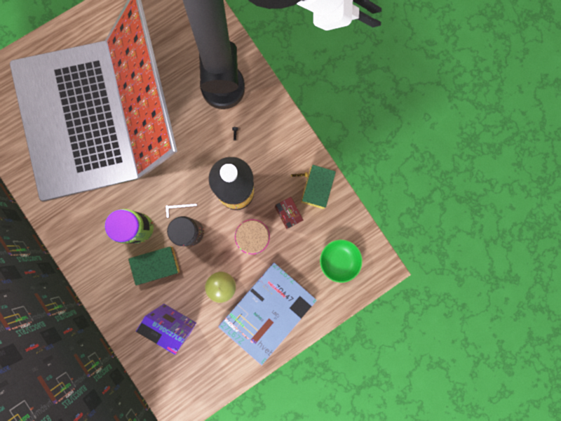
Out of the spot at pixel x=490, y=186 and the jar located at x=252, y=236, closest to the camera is the jar located at x=252, y=236.
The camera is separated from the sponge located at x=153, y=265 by 103.1 cm.
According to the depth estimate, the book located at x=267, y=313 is 104.5 cm from the camera.
